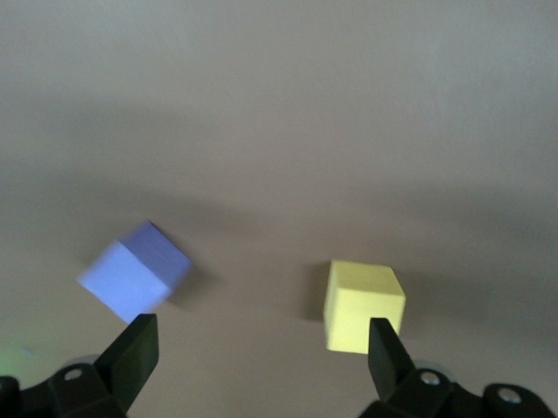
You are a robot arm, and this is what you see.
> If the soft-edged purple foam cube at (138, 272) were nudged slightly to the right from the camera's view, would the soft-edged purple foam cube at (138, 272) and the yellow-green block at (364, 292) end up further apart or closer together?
closer together
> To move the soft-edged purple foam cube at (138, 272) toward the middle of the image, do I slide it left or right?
right
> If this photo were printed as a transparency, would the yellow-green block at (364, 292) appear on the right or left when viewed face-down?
left
